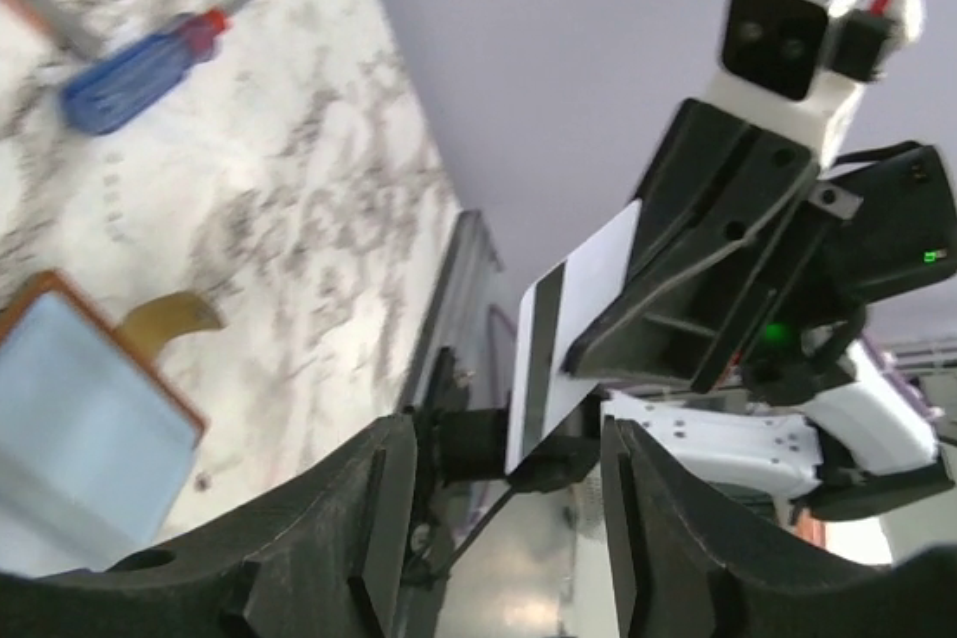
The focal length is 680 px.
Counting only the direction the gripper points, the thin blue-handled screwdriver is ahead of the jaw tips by 0.194 meters.
